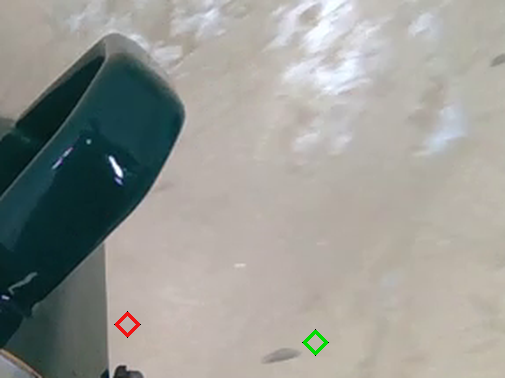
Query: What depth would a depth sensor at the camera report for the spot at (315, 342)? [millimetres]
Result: 323 mm
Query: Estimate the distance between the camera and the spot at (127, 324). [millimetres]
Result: 297 mm
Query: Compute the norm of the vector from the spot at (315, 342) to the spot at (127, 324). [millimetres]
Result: 81 mm
